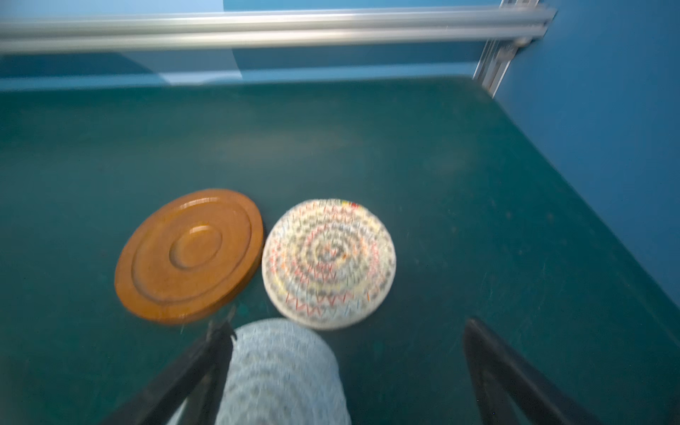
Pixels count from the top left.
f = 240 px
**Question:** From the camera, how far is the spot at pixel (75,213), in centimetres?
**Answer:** Approximately 22.5 cm.

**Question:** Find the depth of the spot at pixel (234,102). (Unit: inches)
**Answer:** Approximately 13.9 in.

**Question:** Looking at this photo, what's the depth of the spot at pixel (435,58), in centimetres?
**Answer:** Approximately 39.3 cm.

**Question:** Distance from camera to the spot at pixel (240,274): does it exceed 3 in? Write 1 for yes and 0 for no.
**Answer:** 1

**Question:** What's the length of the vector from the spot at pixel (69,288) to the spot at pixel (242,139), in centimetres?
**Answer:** Approximately 19.6 cm.

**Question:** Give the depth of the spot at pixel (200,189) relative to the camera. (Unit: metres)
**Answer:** Approximately 0.247 m.

